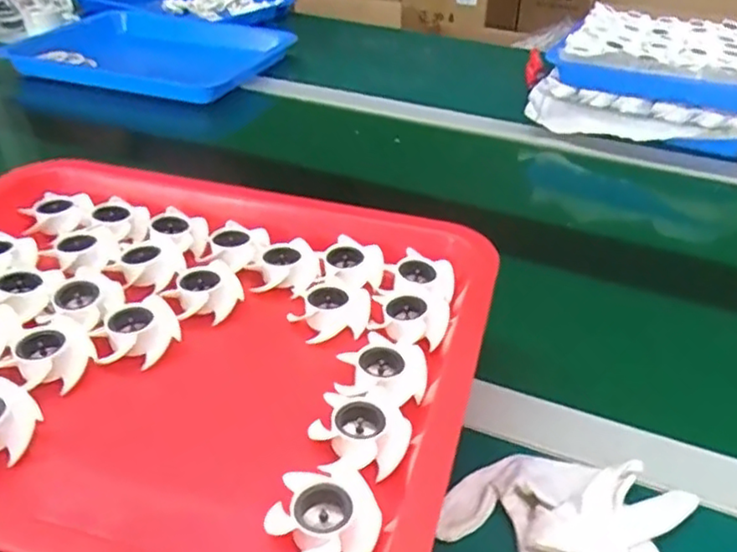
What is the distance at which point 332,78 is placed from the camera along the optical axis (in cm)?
103.7

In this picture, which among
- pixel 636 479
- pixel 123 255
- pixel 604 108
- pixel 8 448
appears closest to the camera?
pixel 8 448

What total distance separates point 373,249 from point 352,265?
0.018 m

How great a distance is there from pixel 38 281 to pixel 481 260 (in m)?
0.247

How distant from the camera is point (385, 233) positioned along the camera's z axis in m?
0.418

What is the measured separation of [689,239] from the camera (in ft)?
2.661

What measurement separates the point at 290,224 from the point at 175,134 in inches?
17.42

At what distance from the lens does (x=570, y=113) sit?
764 millimetres

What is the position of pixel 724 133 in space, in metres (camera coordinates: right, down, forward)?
(0.371, -0.149, 0.682)

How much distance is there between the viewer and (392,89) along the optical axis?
1.064 m

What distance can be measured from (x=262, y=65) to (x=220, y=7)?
1.168 ft

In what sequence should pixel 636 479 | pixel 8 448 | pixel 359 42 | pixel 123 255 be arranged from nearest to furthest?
pixel 8 448 → pixel 636 479 → pixel 123 255 → pixel 359 42

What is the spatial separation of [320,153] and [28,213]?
443 millimetres

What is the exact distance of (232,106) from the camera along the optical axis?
82.9 centimetres

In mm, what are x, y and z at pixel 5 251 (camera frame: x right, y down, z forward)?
(-210, -14, 391)

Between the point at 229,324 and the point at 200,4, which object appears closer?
the point at 229,324

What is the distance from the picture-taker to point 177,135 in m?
0.815

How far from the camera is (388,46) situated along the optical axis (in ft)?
3.508

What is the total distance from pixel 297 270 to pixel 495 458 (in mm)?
157

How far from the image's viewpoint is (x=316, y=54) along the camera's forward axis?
3.294 ft

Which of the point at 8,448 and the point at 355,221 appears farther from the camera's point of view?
the point at 355,221

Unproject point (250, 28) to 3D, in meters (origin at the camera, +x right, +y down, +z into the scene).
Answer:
(-0.202, -0.427, 1.146)
